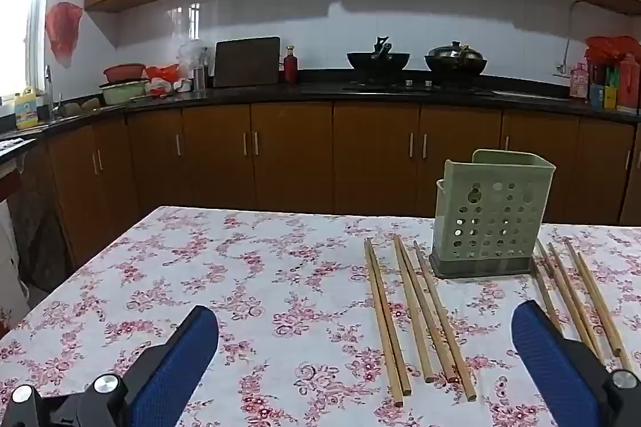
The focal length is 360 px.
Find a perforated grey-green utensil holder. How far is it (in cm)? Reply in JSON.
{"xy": [492, 201], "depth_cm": 37.9}
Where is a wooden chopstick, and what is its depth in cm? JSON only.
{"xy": [425, 266], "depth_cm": 42.5}
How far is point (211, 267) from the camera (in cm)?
41.6
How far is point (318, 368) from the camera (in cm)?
27.7
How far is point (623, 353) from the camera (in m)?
0.262
